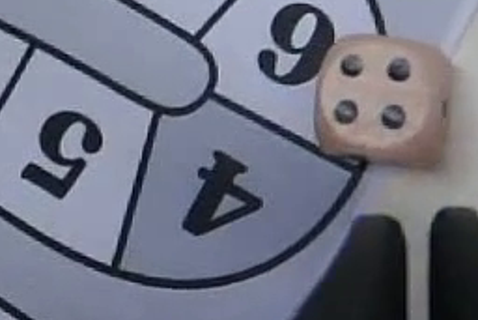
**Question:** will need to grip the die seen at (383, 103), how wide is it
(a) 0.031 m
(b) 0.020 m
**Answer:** a

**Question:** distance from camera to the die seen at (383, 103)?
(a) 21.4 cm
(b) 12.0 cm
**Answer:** a

